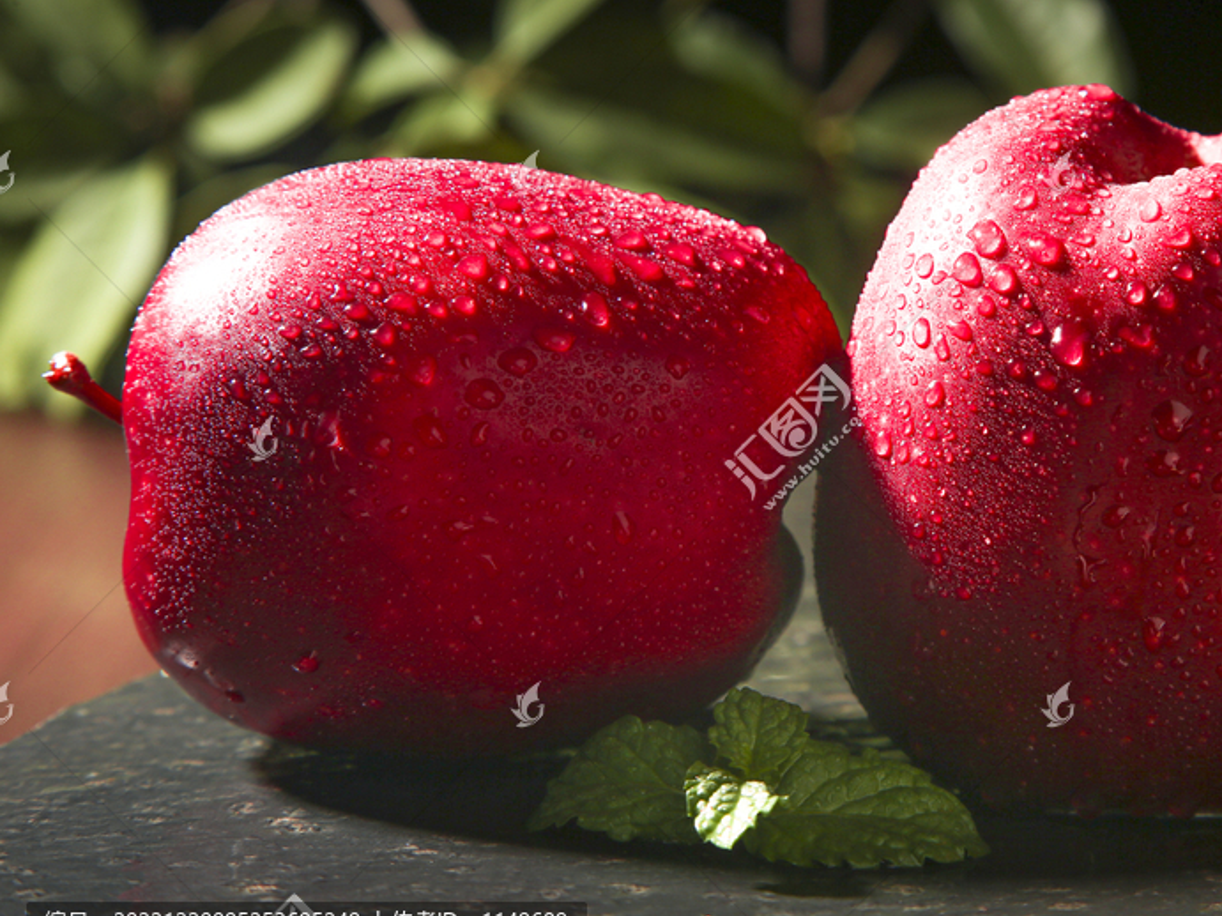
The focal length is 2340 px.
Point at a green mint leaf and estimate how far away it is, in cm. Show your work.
Position in the image: (862, 814)
Endpoints: (759, 817), (971, 823)
Size in pixels = √((971 − 759)² + (823 − 817)²) = 212 px
Real size ≈ 2.4 cm
Distance from the camera = focal length × real size ÷ size in pixels = 2340 × 2.4 ÷ 212 = 26.5 cm
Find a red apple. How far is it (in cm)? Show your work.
Position in the image: (457, 453)
Endpoints: (133, 496), (839, 352)
Size in pixels = √((839 − 133)² + (496 − 352)²) = 721 px
Real size ≈ 8.4 cm
Distance from the camera = focal length × real size ÷ size in pixels = 2340 × 8.4 ÷ 721 = 27.3 cm
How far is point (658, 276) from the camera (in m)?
0.28
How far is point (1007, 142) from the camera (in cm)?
27.8
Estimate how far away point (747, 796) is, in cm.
26.1
